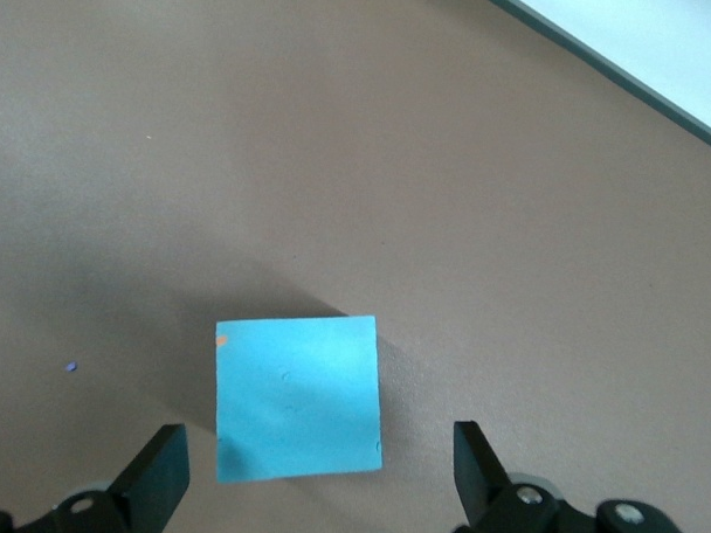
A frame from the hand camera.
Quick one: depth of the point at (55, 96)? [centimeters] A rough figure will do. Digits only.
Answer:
23
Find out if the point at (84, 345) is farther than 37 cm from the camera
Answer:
no
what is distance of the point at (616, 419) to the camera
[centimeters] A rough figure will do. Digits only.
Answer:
24
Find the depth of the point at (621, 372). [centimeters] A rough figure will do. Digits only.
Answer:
25
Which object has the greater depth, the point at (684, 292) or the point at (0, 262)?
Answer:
point at (684, 292)
